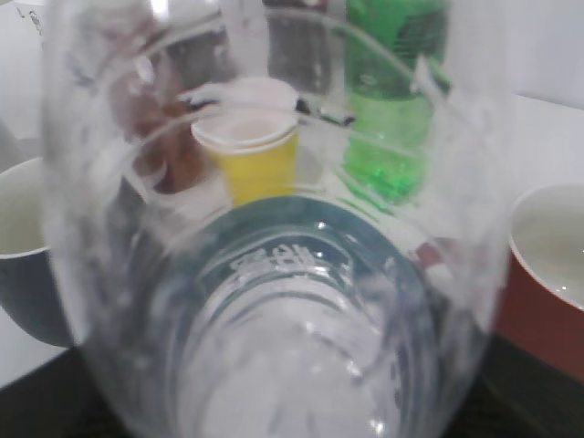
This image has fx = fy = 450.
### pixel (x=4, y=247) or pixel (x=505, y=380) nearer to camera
pixel (x=505, y=380)

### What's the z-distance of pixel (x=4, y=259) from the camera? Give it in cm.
18.5

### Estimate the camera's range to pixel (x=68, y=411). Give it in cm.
6.0

